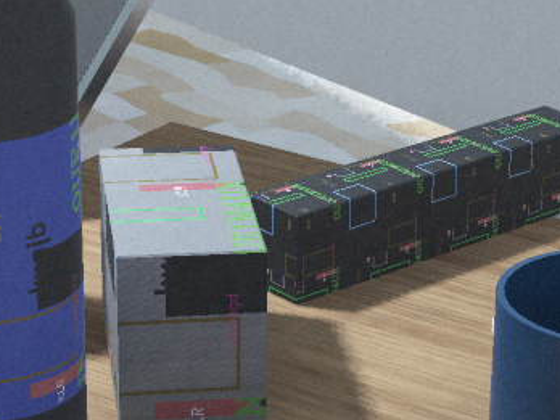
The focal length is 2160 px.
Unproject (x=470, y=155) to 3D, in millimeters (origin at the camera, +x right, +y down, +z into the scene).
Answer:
(94, -27, 1060)

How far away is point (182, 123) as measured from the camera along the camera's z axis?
4.054 feet

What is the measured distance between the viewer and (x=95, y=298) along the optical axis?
3.303ft

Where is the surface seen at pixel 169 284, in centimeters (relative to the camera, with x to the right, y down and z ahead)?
(-4.4, 2.9, 85.7)

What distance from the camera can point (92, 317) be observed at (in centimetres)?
98.7

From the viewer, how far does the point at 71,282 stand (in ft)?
2.654

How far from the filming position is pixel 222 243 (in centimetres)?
86.3

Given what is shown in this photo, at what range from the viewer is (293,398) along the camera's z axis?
913mm

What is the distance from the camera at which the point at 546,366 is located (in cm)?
77.3

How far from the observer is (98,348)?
3.140ft

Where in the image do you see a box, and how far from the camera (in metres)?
(415, 203), 1.034 metres
